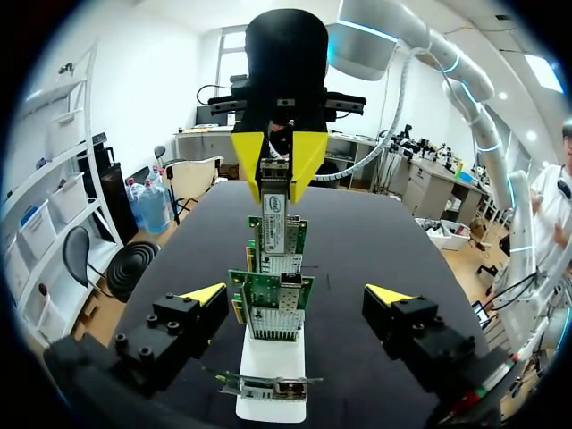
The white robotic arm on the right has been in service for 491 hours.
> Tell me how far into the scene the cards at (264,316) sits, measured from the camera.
Approx. 0.16 m
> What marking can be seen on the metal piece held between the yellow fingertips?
It bears a pale label with small dark print.
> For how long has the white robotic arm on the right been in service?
491 hours
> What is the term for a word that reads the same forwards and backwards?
Such a word is called a palindrome.
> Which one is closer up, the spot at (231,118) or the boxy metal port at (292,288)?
The boxy metal port at (292,288)
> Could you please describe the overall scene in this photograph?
A wide-angle view shows a dark tabletop in a bright, white-walled room, with green circuit boards standing in a row on a white base. Black grippers with yellow tips surround the boards, and a white robotic arm extends along the right side. Shelving, chairs and cluttered desks are visible in the background.
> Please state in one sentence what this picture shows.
The picture shows a robotic gripper with yellow fingertips above a row of green circuit boards on a dark table in a workroom.
